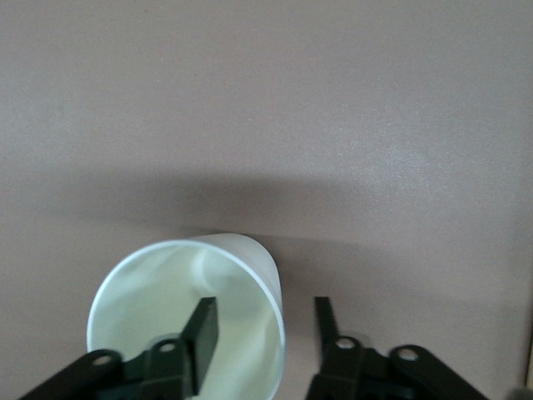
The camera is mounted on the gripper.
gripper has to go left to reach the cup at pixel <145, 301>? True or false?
True.

